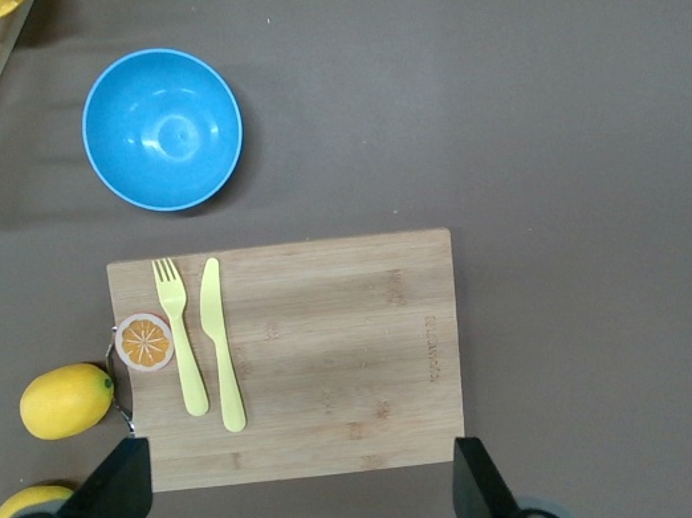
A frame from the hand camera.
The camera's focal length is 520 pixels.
Input: dist the point at [495, 333] to the point at [283, 464]?
A. 25.1 cm
B. 13.0 cm
Output: A. 25.1 cm
Input: How far is the point at [513, 306] from the point at [159, 217]?
A. 59.5 cm
B. 98.4 cm
C. 35.9 cm
Output: C. 35.9 cm
Input: Give me the range from the camera to the point at [190, 98].
A. 21.4 cm
B. 98.4 cm
C. 45.8 cm
Output: C. 45.8 cm
Input: The point at [24, 469] is less than 70 cm from camera, true?
A. Yes
B. No
Output: A. Yes
Input: How far does the point at [513, 306] lie from the point of view of this shot?
A. 12.6 cm
B. 25.6 cm
C. 51.8 cm
D. 104.9 cm
Output: C. 51.8 cm
Input: If I'm looking through this camera, how far away is the point at [344, 102]?
A. 68.5 cm
B. 48.4 cm
Output: B. 48.4 cm
Input: Let me know the depth of the point at [283, 464].
A. 180.6 cm
B. 51.7 cm
C. 96.6 cm
D. 27.6 cm
Output: B. 51.7 cm
Input: Work out how far the point at [159, 217] is from the camera's viewpoint.
A. 49.1 cm
B. 93.4 cm
Output: A. 49.1 cm
